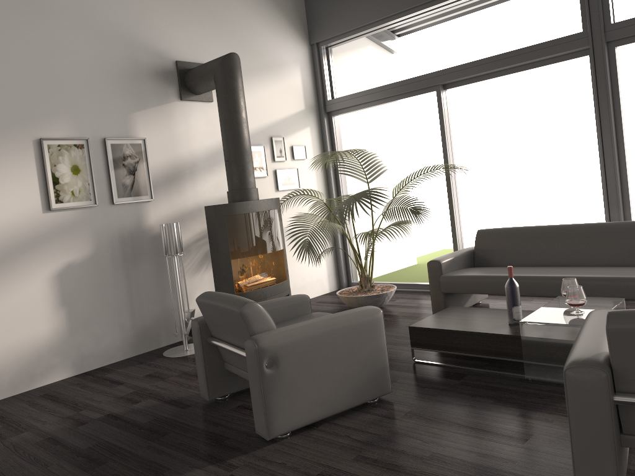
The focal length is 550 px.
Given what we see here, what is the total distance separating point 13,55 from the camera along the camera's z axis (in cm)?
426

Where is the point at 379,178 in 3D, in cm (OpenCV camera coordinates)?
(88, -53, 774)

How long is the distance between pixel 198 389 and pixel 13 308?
161 centimetres

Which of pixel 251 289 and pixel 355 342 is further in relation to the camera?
pixel 251 289

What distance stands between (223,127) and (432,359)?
9.07ft

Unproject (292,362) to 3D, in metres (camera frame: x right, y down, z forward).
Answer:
(-0.13, 0.74, 2.81)

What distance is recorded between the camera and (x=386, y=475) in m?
2.34

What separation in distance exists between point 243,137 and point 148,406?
99.1 inches

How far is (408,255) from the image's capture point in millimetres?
8165

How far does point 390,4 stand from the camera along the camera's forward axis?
236 inches

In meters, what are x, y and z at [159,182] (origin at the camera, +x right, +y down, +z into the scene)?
(-1.48, -0.32, 5.13)

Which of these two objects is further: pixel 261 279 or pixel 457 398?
pixel 261 279

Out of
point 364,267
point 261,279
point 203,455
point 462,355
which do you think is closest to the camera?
point 203,455

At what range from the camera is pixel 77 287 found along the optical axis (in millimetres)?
4506

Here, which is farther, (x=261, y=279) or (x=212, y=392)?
(x=261, y=279)

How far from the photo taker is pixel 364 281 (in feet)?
18.3

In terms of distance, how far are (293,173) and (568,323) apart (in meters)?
3.96

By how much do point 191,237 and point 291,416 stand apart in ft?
9.51

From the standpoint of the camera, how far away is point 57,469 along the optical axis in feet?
9.09

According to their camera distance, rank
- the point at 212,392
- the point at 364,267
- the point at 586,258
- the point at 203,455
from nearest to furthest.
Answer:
the point at 203,455
the point at 212,392
the point at 586,258
the point at 364,267

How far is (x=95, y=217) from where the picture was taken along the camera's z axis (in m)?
4.66

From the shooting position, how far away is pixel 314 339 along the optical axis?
2.89 metres

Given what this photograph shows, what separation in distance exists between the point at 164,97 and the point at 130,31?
65 centimetres
